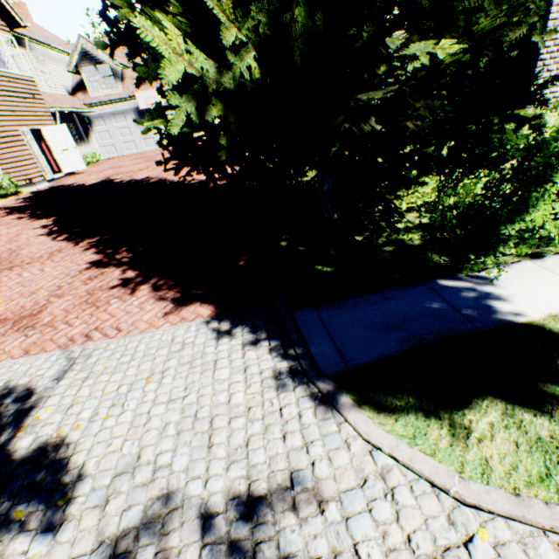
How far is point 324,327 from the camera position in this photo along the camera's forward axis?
3764 mm

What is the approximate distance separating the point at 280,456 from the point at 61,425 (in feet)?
8.24

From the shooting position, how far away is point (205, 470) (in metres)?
2.48

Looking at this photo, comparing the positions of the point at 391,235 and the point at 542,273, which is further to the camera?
the point at 391,235

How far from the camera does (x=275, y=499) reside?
2.22 meters

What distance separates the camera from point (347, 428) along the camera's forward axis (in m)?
2.60

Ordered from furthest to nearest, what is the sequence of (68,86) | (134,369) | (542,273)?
(68,86) > (542,273) > (134,369)

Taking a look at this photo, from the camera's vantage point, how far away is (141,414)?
3.06 meters

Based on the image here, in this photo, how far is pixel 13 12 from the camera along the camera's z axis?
13156mm

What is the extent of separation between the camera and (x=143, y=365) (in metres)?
3.76

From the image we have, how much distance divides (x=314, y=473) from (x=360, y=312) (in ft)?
6.99

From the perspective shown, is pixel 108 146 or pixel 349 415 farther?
pixel 108 146

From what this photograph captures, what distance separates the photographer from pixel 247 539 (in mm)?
2037

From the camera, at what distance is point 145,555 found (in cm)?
205

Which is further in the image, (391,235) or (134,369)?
(391,235)

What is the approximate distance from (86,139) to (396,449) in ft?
86.1

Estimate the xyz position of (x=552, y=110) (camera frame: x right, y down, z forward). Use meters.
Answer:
(6.17, -3.82, 6.32)

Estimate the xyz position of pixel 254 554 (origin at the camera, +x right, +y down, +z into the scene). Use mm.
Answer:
(-175, 1929, 1963)

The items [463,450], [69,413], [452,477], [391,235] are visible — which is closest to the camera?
[452,477]

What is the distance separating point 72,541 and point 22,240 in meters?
9.01

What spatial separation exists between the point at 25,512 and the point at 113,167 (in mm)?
17898

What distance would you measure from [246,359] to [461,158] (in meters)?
3.85

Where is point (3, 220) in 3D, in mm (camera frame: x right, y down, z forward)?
(-9798, -2090, 9906)
